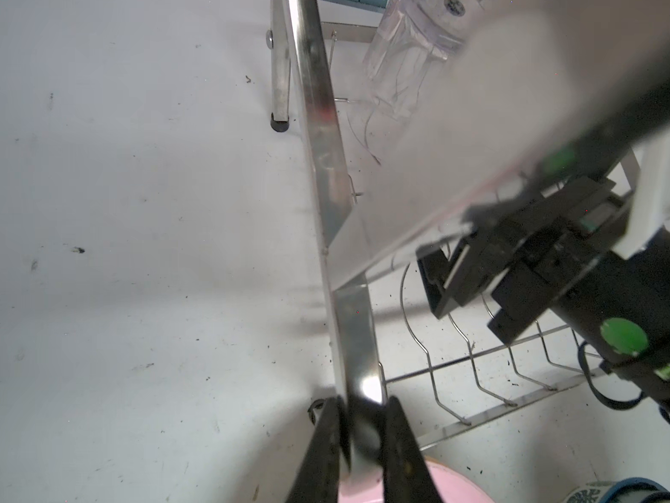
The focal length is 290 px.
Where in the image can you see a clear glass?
[409, 61]

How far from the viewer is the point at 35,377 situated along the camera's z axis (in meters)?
0.192

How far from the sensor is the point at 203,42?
0.880 feet

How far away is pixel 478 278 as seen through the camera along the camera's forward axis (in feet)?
0.373

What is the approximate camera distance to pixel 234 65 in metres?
0.269

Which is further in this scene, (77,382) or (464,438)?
(464,438)

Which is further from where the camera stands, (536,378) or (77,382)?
(536,378)

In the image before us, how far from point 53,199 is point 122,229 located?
0.046 metres

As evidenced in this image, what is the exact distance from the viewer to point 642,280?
10.4 centimetres

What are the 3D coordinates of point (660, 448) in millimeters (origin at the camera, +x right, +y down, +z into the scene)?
(329, 186, 266)

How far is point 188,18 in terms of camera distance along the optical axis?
0.271 m

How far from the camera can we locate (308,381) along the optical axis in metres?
0.219

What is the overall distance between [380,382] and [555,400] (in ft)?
0.908

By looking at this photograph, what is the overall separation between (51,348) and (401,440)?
8.95 inches

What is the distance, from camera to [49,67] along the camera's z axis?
23.6cm

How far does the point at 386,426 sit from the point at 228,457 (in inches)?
6.55

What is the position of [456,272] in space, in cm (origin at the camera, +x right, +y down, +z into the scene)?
(5.3, 0.8, 12.0)

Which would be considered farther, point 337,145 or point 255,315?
point 255,315
